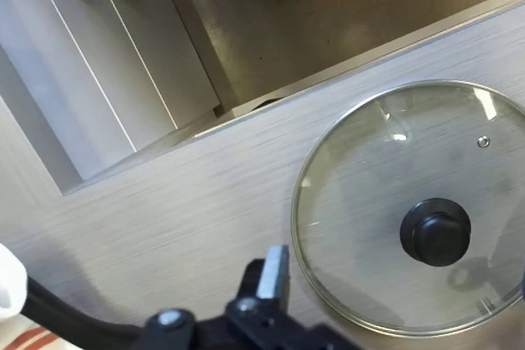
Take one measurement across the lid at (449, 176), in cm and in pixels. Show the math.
Real size ≈ 25.1 cm
Edges: (348, 317), (507, 97)
Size in pixels = √((507 − 348)² + (317 − 97)²) = 271 px
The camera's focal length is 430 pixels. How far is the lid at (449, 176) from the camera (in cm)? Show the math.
Depth = focal length × real size ÷ size in pixels = 430 × 25.1 ÷ 271 = 39.8 cm
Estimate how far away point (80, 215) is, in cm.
40.7
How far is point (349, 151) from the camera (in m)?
0.382
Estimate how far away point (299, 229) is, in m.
0.409
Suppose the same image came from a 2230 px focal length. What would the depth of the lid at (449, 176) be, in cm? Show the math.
Depth = focal length × real size ÷ size in pixels = 2230 × 25.1 ÷ 271 = 206.5 cm
